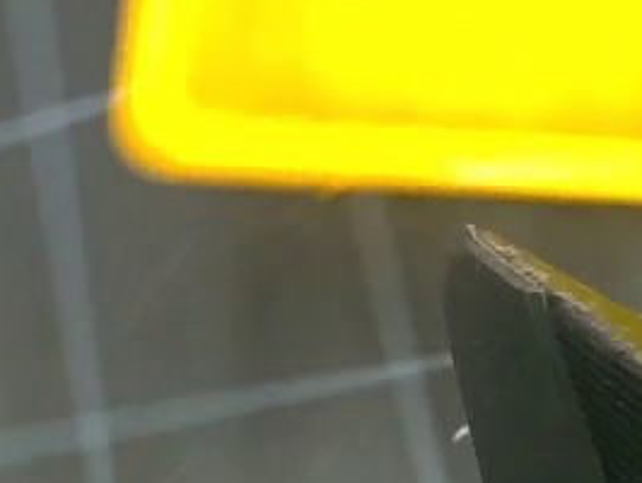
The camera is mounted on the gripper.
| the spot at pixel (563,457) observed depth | 110 millimeters |
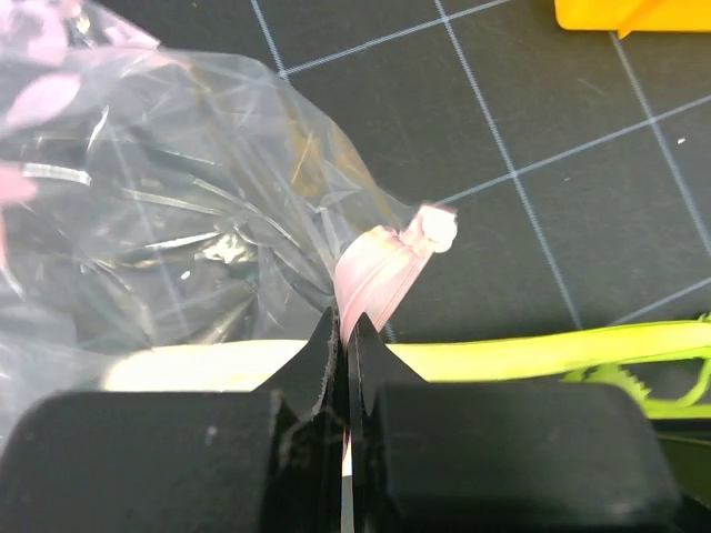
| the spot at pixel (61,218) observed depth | 226 millimeters |
